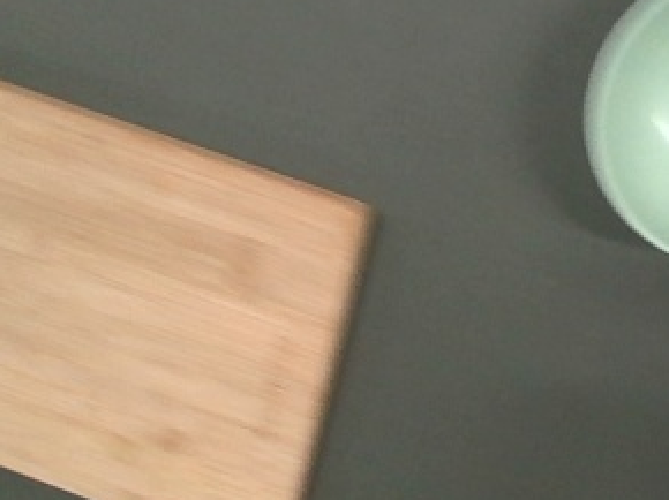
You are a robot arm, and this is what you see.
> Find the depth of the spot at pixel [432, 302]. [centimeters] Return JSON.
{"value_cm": 48.7}
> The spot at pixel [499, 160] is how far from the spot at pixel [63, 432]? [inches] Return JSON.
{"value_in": 12.6}
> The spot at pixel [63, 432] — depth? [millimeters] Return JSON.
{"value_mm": 578}
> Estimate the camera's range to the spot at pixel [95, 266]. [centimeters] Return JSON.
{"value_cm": 53.4}
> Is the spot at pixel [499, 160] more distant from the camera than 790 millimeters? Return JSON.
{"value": false}
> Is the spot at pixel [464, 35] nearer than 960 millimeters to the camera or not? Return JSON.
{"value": true}
